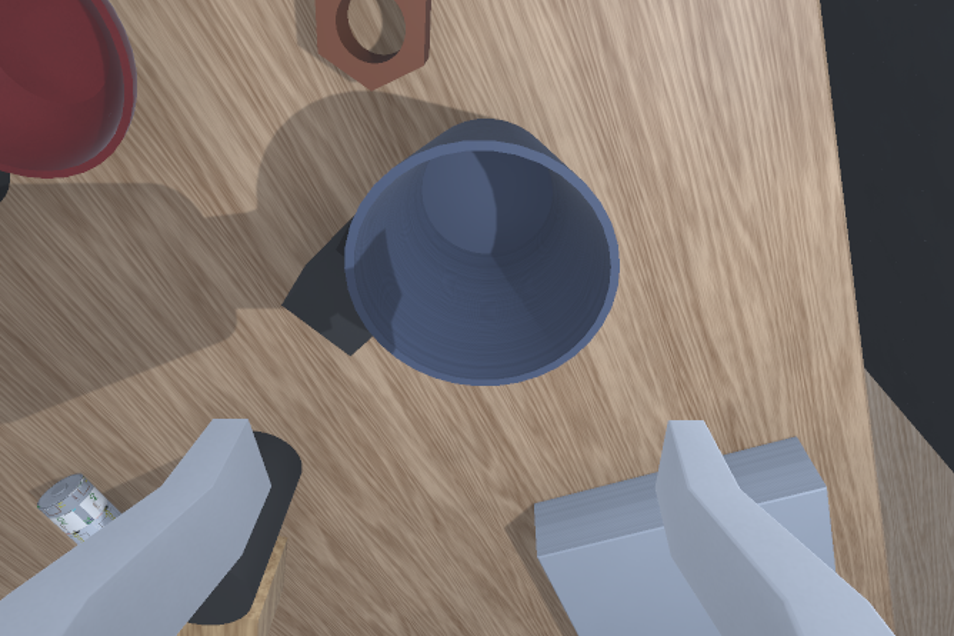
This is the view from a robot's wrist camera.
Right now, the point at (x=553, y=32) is 0.186 meters from the gripper tips.
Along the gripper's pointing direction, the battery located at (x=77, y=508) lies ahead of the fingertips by 0.140 meters.
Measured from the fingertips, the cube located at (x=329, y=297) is 0.159 meters away.
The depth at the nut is 0.222 meters.
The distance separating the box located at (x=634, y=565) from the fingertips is 0.272 meters.
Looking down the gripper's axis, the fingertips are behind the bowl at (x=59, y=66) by 0.169 meters.
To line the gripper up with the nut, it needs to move 0.054 meters to the left.
